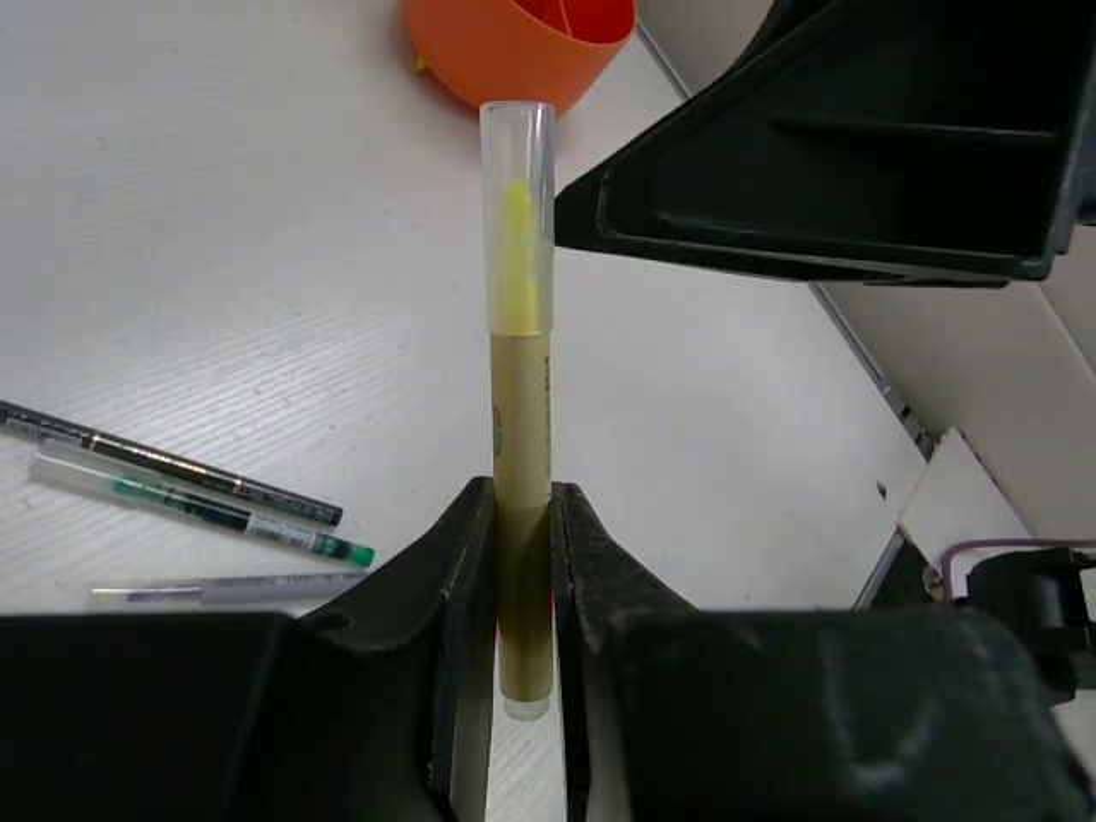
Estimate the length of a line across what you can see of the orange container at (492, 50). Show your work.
Real span ≈ 12.7 cm
Edges: (420, 58), (612, 58)
Apparent span = 612 - 420 = 192 px
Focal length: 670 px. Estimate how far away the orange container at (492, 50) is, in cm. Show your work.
Depth = focal length · real span / apparent span = 670 · 12.7 / 192 = 44.3 cm
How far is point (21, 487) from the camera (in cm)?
25.7
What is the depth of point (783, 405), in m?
0.551
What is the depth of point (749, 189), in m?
0.125
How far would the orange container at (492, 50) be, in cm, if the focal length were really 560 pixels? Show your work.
Depth = focal length · real span / apparent span = 560 · 12.7 / 192 = 37.0 cm
